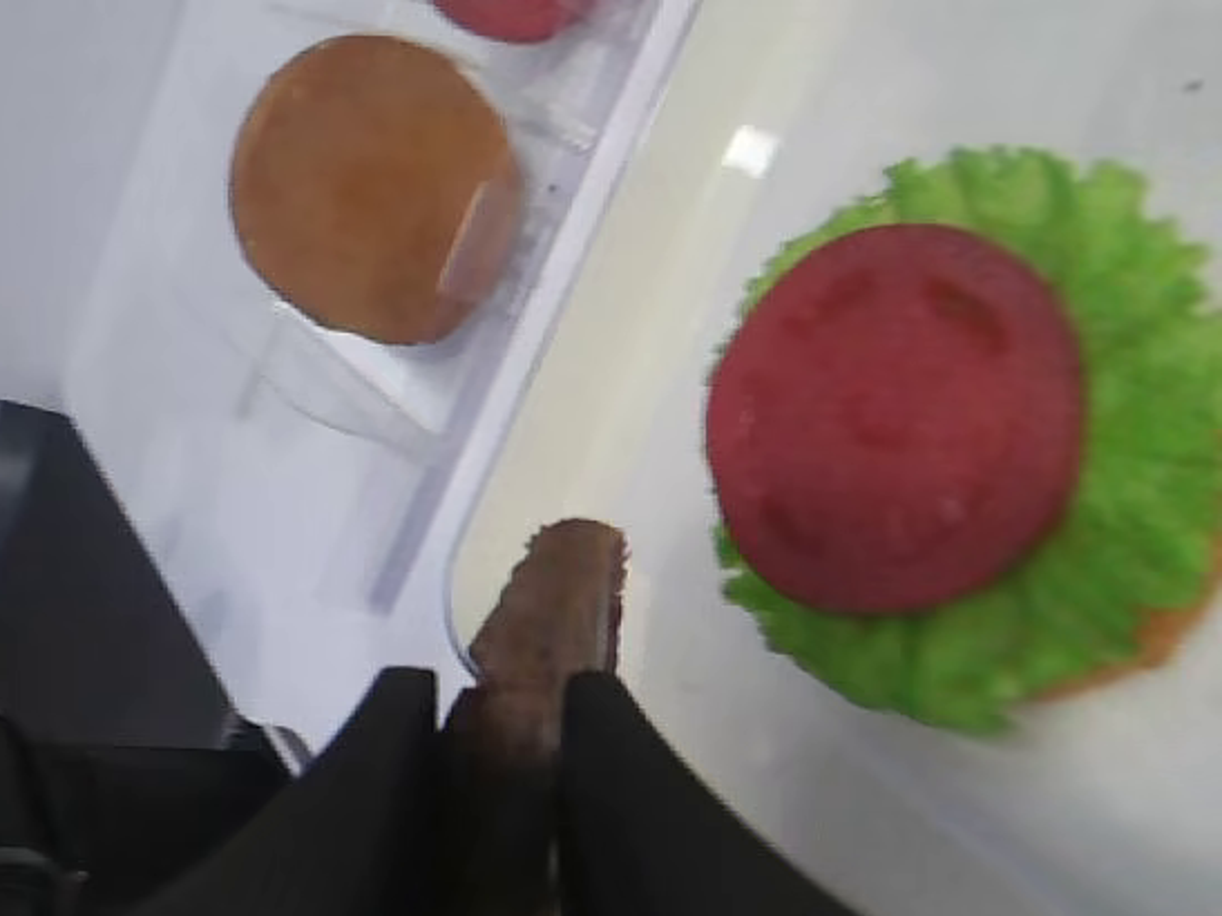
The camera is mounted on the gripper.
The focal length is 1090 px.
- The tomato slice at (896, 403) width? I need it in millimeters.
- Width-wise, the tomato slice at (896, 403) comes in at 80 millimeters.
